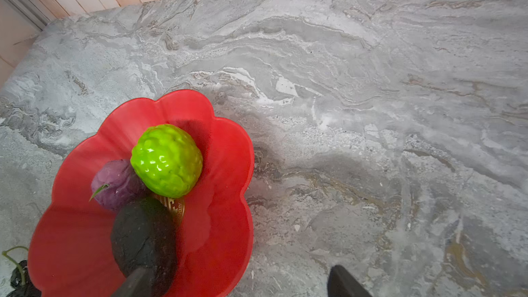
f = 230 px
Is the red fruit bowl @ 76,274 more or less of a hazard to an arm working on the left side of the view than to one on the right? More
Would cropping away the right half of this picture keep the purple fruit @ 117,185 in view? Yes
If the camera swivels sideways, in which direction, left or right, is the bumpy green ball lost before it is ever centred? Right
